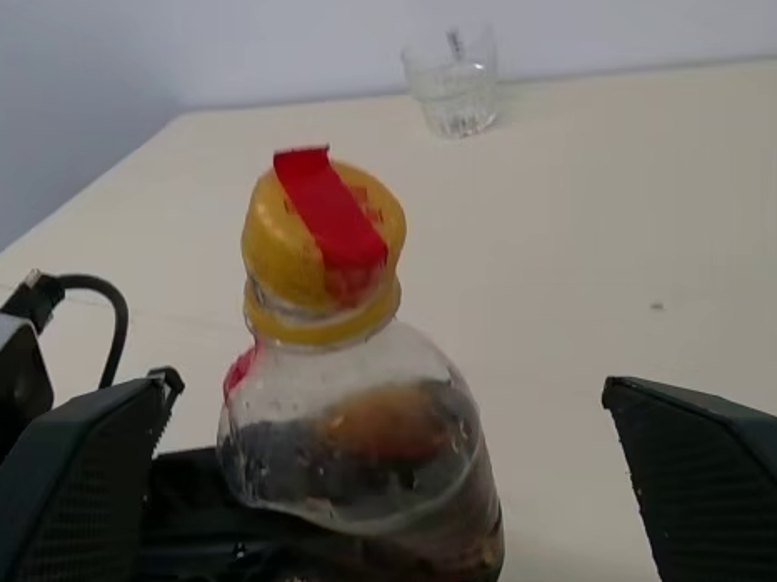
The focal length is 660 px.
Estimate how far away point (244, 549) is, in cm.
17.7
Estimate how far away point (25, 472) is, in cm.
6.8
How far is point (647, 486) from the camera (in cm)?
9.3
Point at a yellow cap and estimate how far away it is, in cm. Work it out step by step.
Pixel: (324, 234)
Opposite edges: (242, 246), (402, 246)
Size in pixels = 402 - 242 = 160 px
Actual size: about 2.8 cm
Distance = focal length * actual size / size in pixels = 660 * 2.8 / 160 = 11.5 cm
